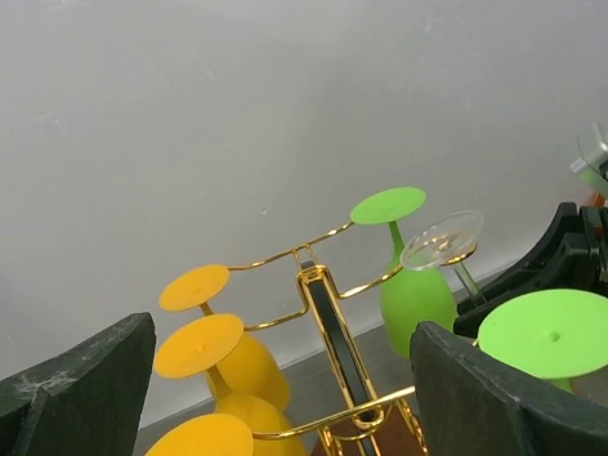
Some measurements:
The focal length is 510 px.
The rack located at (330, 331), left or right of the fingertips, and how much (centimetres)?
2.9 centimeters to the right, approximately.
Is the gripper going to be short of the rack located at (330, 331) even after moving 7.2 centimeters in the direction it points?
yes
